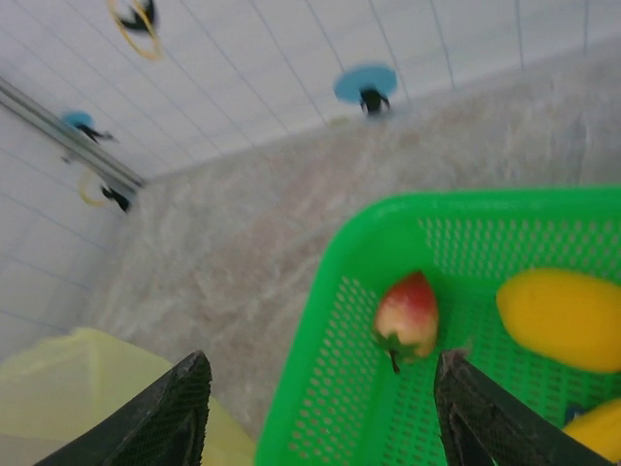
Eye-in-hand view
Distance the end effector must still advance to draw even with the green basket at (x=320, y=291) (cm)? Answer: ~17.1 centimeters.
In image terms, is the yellow fruit at (x=563, y=318) left of the end effector? Answer: No.
From the tips of the fingers, how far forward along the approach axis is the yellow fruit at (x=563, y=318) (cm)? Answer: ~11.6 centimeters.
Which direction, left or right, aligns the end effector with the red-and-yellow strawberry-like fruit at (x=408, y=313)? Answer: Right.
What is the depth gap between the gripper fingertips and the red-and-yellow strawberry-like fruit at (x=408, y=313), along the approach direction only (cm)? Answer: ~15.7 centimeters.
